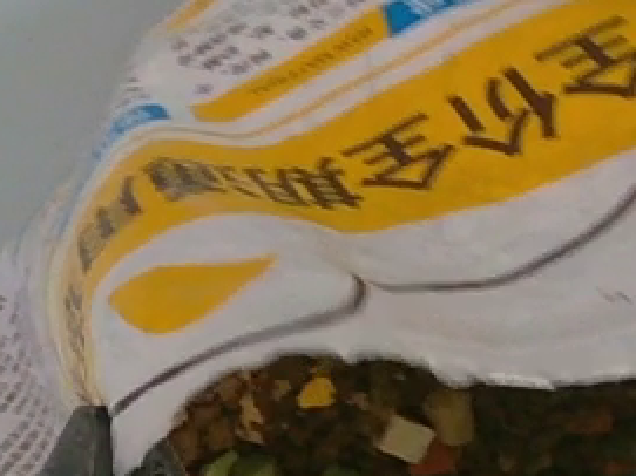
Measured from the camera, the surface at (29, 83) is 42 centimeters away.
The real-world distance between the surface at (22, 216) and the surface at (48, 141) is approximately 4 centimeters.
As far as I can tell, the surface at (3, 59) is 42 centimeters from the camera.
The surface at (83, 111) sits 42 centimeters from the camera.
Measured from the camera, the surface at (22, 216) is 43 centimeters away.
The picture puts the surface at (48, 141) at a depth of 42 centimeters.
